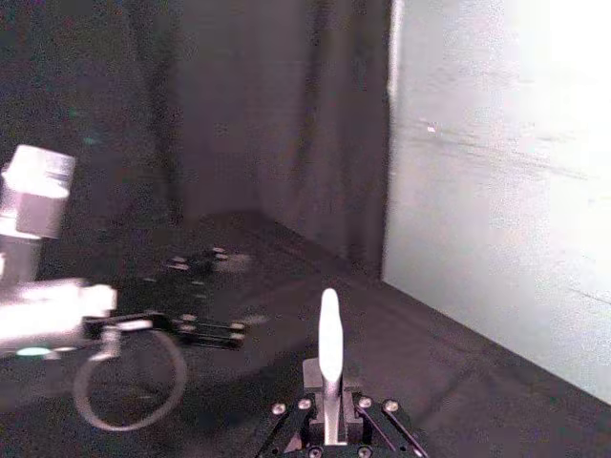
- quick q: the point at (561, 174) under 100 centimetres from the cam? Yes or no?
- Yes.
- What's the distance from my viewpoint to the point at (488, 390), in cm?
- 38.5 centimetres.
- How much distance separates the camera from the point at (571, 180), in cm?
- 60.3 centimetres.
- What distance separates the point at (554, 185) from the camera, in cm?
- 62.5 centimetres.
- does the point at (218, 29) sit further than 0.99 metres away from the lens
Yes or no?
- No.
